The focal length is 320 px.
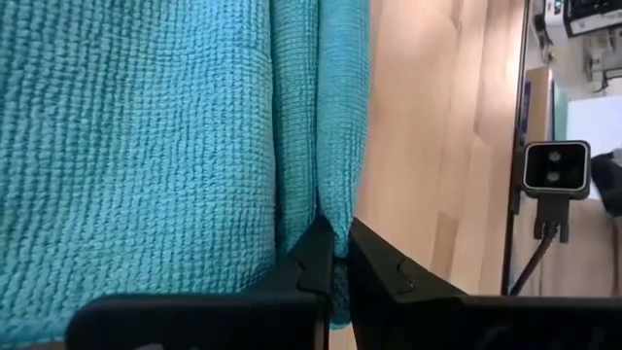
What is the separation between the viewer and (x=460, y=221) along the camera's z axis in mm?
231

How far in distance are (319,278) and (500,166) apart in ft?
0.95

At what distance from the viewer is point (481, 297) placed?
37 mm

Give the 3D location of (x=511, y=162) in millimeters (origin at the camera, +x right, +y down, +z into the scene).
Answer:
(202, -15, 319)

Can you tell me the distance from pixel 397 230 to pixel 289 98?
4.04 inches

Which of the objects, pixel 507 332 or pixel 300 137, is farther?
pixel 300 137

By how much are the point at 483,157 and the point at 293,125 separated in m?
0.22

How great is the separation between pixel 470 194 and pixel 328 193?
18.6 centimetres

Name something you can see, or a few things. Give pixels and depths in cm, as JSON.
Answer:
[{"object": "teal towel", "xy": [326, 210], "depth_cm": 9.9}]

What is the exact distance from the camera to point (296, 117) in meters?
0.10

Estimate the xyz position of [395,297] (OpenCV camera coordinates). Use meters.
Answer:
(0.015, 0.022, 0.058)

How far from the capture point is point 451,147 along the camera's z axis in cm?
21.7

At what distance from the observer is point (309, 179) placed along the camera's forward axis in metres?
0.10

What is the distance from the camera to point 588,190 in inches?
10.95

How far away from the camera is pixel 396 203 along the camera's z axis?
0.559 feet

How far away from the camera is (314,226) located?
96 millimetres

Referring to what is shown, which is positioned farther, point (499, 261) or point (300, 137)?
point (499, 261)

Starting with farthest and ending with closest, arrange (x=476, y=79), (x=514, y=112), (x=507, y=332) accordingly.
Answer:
(x=514, y=112), (x=476, y=79), (x=507, y=332)
